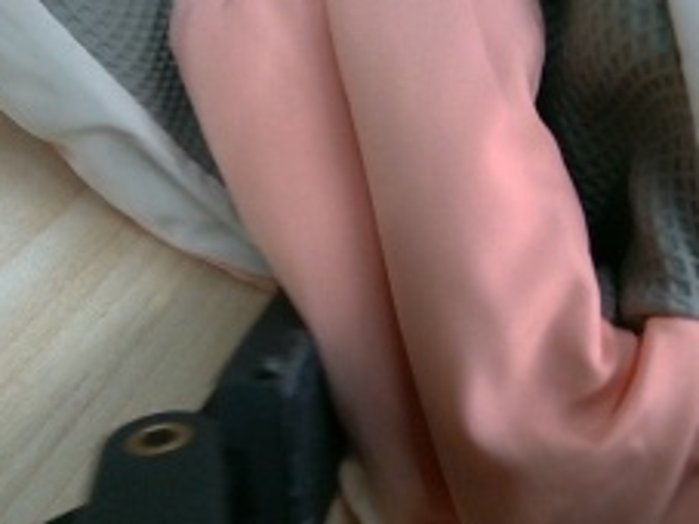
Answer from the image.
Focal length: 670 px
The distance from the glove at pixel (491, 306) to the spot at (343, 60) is 2.9 cm.
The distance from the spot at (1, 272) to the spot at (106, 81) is 3.5 cm.
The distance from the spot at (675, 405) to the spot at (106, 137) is 7.0 cm.
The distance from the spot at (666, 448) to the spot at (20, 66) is 7.8 cm.
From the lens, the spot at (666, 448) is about 6.2 cm away.
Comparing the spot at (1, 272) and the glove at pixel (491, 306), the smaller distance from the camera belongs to the glove at pixel (491, 306).
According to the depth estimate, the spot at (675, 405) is 6.1 cm from the camera.
